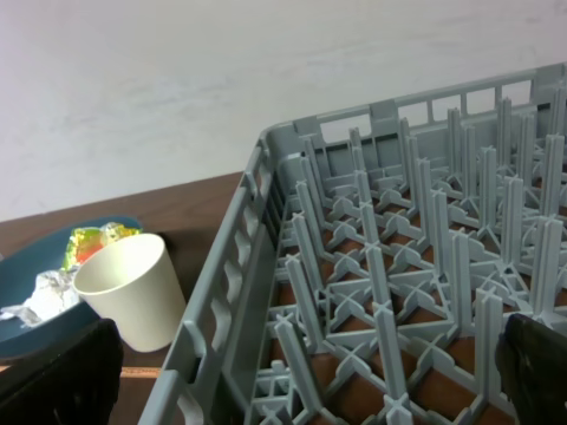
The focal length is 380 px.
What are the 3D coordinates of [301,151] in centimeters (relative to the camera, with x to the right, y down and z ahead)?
(2.4, -7.8, 49.3)

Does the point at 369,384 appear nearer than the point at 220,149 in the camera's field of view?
Yes

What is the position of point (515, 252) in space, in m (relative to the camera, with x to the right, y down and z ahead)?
(0.191, 0.032, 0.303)

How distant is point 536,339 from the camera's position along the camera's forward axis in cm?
7.9

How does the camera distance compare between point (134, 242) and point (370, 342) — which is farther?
point (134, 242)

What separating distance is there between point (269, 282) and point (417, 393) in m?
0.17

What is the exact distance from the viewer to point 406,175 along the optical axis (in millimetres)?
476

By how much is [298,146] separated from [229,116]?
6.66 inches

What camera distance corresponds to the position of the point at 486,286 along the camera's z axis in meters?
0.28

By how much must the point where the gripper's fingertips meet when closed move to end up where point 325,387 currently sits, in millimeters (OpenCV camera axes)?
(25, 91, 177)

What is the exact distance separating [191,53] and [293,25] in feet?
0.51

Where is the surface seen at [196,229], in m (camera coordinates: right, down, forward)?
(-0.115, 0.023, 0.519)

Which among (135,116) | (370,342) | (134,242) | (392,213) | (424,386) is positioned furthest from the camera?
(135,116)

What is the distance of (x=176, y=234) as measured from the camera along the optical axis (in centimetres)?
52.4

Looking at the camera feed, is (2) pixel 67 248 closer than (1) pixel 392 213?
No

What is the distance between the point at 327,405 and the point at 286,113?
442 millimetres

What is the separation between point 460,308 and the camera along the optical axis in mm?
270

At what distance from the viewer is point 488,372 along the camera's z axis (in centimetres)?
22.0

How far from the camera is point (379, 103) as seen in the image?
0.47m

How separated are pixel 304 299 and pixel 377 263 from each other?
0.06 meters

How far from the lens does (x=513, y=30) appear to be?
0.50 meters

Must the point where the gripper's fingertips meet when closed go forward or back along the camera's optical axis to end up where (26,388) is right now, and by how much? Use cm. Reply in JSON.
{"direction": "back", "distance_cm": 2.8}

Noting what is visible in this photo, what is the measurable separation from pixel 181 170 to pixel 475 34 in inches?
19.58

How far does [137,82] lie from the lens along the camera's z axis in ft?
1.95

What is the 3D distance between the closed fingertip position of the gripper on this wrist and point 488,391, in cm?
19.6

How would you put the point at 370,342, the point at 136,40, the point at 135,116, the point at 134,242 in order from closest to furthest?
the point at 370,342 → the point at 134,242 → the point at 136,40 → the point at 135,116

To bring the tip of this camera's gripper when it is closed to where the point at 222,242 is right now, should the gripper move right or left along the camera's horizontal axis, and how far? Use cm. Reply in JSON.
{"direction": "left", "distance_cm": 5.0}
